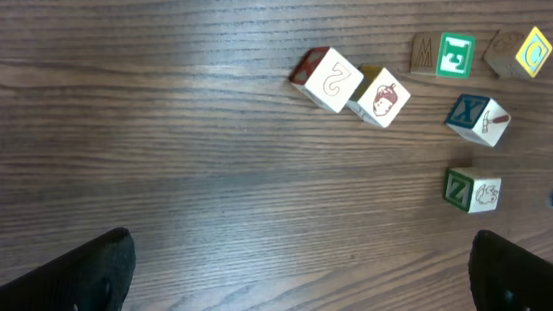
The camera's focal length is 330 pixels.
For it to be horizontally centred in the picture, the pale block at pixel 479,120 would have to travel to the left.
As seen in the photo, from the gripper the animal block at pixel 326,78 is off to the right.
